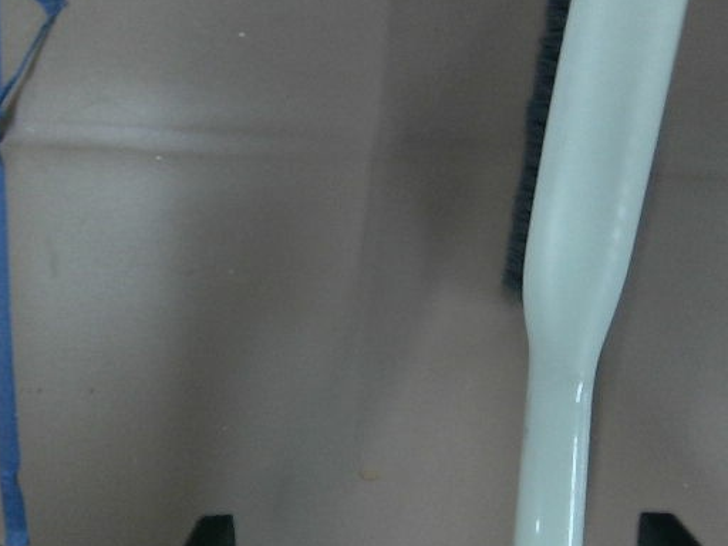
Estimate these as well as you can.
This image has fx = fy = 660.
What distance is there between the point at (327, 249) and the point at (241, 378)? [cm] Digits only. 6.8
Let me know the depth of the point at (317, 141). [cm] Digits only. 27.3
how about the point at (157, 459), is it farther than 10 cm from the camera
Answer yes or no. Yes
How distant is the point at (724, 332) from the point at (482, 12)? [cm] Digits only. 17.5
